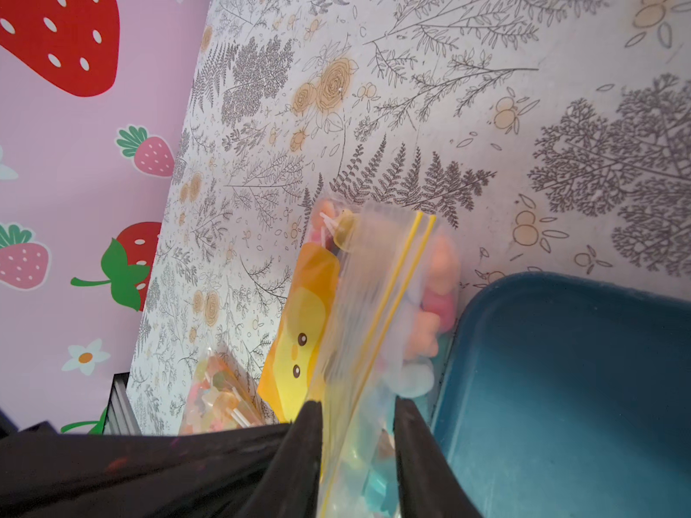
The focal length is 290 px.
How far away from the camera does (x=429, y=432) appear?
78 mm

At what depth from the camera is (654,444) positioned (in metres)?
0.100

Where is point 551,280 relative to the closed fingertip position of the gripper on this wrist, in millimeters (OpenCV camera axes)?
(87, -40, 29)

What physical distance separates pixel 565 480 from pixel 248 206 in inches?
12.40

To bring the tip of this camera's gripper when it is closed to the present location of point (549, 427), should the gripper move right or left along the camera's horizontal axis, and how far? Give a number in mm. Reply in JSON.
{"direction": "right", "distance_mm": 82}

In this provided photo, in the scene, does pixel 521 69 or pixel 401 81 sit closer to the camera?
pixel 521 69

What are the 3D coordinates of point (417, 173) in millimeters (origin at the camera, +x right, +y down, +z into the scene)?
(46, -51, 183)

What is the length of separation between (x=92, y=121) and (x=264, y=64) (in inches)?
13.33

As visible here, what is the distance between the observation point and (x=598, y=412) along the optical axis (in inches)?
4.38

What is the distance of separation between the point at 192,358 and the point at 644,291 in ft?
1.368

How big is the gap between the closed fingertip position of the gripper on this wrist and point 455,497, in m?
0.041

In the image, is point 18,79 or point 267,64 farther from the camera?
point 18,79

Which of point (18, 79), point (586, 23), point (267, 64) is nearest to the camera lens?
point (586, 23)

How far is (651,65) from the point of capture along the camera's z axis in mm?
114

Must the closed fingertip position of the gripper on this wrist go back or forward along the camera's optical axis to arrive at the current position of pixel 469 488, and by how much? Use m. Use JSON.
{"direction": "forward", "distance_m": 0.044}

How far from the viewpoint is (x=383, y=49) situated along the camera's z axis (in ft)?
0.704

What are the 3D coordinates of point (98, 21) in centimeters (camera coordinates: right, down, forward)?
(-37.6, -33.8, 44.9)

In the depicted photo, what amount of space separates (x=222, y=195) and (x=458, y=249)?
0.310 m

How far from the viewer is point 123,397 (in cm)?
54.6

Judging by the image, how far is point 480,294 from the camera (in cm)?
13.9

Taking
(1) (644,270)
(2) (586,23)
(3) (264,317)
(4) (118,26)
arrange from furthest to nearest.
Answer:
1. (4) (118,26)
2. (3) (264,317)
3. (2) (586,23)
4. (1) (644,270)

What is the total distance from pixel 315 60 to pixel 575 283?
0.879 ft

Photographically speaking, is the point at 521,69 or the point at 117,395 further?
the point at 117,395

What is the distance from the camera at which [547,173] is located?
0.443ft

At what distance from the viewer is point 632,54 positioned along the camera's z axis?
0.118 m

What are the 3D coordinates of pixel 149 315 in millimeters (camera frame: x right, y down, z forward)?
(-329, 88, 501)

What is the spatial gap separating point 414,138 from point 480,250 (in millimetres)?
82
